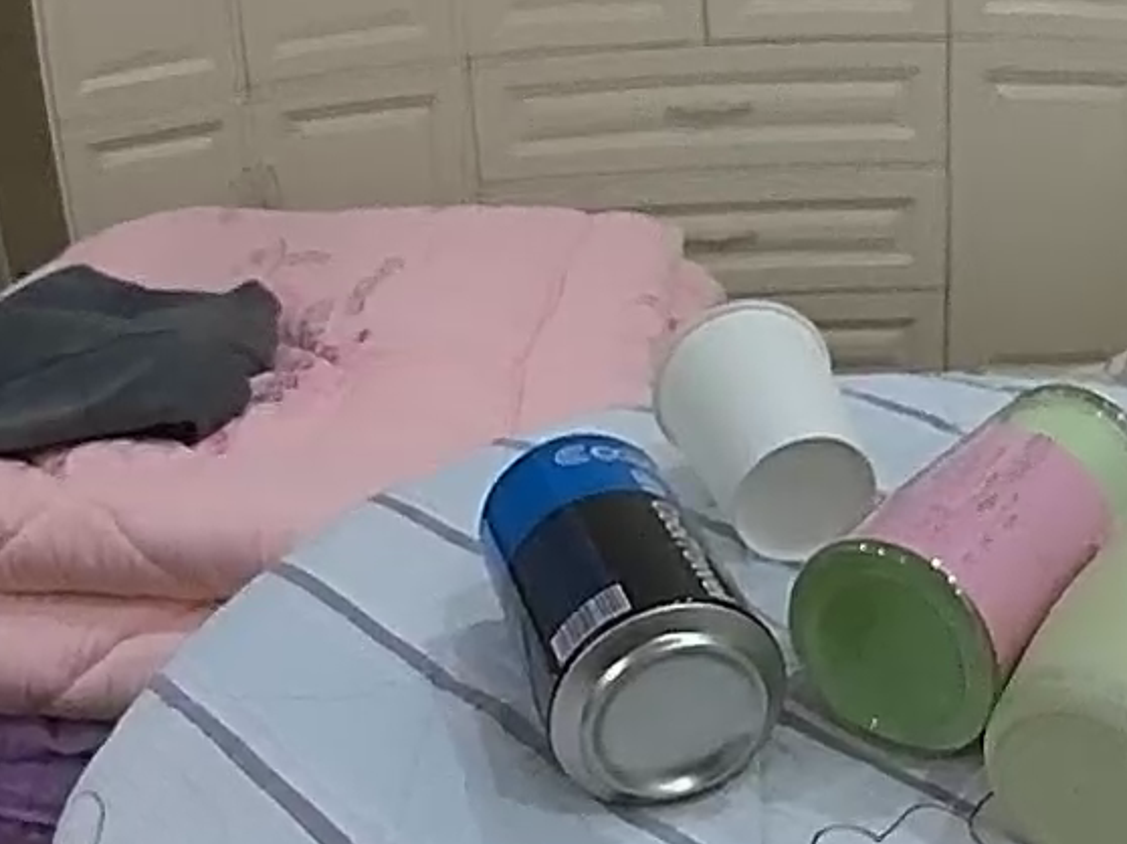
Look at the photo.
Find the true width of the blue-black can at 653,671. Measure in millimetres.
57 millimetres.
the depth at the blue-black can at 653,671, in millimetres?
309 millimetres.
In this picture, how far from the camera is the white paper cup at 754,416, in millimetres?
432 millimetres.
